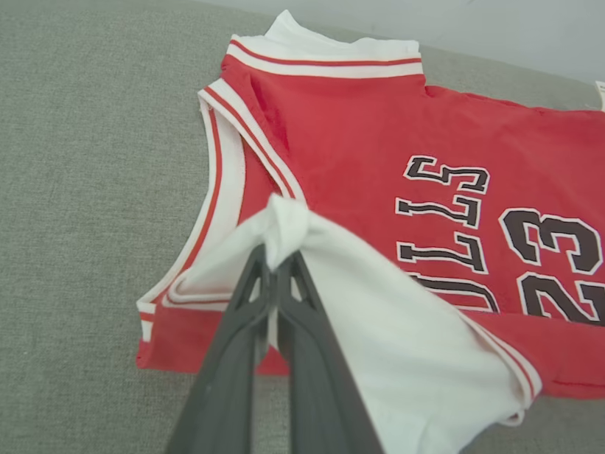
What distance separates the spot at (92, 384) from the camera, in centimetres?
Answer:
~14.9 centimeters.
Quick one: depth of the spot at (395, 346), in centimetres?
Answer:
~12.0 centimeters.
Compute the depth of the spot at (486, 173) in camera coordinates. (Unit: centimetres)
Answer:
~26.6 centimeters.
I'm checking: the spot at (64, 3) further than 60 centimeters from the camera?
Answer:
No.
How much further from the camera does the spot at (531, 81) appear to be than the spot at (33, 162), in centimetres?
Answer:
~21.9 centimeters.
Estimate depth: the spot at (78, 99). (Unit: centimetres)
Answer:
~21.4 centimeters.
